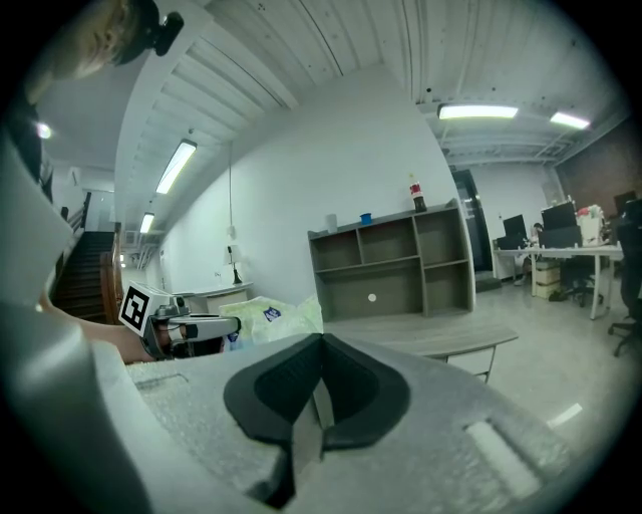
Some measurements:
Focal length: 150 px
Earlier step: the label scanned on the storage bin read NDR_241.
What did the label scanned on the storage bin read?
NDR_241
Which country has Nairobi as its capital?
Nairobi is the capital of Kenya.
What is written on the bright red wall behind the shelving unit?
That wall is white, not red.
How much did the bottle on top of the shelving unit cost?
I can't tell what the bottle cost from the photo.
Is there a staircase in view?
Yes, there is a staircase on the left side of the view.
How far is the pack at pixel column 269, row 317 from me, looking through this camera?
Looks like 19.8 centimetres.
